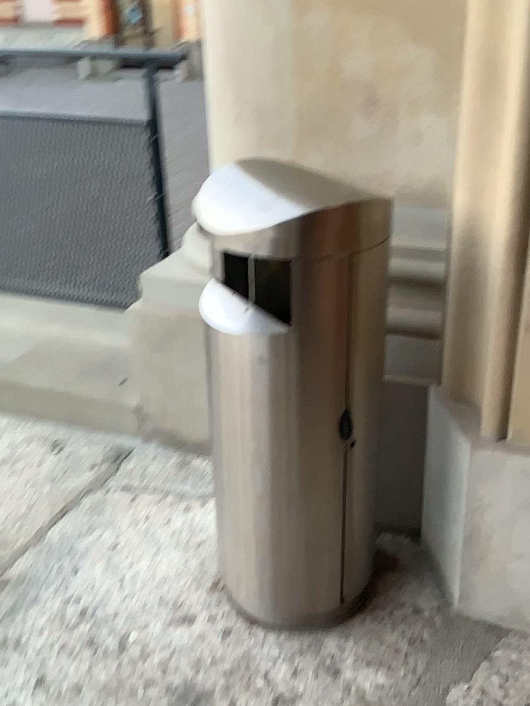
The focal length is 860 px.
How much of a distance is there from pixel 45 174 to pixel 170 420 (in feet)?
3.46

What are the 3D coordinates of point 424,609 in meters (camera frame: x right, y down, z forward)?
(0.39, 0.63, 2.06)

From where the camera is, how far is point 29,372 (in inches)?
120

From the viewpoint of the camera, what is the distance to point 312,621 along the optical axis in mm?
2017

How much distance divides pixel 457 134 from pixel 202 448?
1331mm

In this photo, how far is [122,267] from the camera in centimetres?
315

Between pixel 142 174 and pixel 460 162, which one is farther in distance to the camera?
pixel 142 174

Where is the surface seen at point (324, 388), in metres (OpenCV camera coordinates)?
(0.12, 0.07, 1.73)

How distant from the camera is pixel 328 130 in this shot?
212cm

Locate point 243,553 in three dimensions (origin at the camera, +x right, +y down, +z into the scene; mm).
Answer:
(-50, 467, 1979)

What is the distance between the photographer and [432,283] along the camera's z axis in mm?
2130

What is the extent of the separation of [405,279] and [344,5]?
65 centimetres

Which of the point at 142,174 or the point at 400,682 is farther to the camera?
the point at 142,174

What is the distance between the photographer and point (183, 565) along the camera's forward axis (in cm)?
225

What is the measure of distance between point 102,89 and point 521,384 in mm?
1832

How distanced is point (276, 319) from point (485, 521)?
680 millimetres

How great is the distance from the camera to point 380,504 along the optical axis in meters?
2.27

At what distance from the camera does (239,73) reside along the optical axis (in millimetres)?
2378

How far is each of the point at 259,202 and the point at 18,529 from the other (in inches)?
51.1

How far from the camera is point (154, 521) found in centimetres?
244
